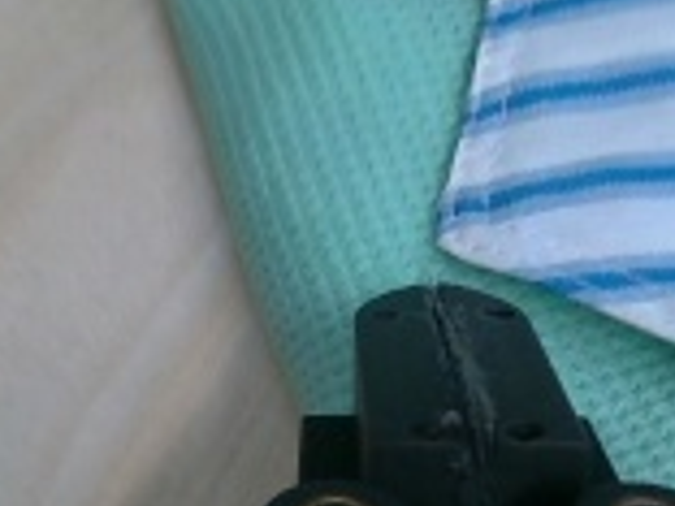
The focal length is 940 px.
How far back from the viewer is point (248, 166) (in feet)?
0.441

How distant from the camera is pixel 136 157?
0.468 feet

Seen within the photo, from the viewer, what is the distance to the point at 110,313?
0.132 meters

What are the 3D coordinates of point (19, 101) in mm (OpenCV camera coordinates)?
(-48, -23, 145)

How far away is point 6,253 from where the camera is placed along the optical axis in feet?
0.440

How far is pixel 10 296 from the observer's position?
132 millimetres

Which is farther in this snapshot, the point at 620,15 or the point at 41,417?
the point at 620,15

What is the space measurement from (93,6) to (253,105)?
0.122ft

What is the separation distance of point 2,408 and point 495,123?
0.076 metres

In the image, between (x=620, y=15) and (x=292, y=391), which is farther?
(x=620, y=15)

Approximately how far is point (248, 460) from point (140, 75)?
0.063 meters

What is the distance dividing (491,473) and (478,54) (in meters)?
0.082

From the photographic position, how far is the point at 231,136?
0.451ft

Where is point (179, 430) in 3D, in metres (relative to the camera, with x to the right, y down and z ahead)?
(-0.021, 0.024, 0.126)

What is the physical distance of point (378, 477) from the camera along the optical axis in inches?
2.97

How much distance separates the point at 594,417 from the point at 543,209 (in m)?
0.028

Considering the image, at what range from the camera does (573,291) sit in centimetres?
11.0

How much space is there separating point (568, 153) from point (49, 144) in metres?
0.076

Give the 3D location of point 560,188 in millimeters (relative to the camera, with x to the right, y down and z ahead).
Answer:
(29, -8, 121)

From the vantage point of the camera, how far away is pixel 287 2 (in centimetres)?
13.9
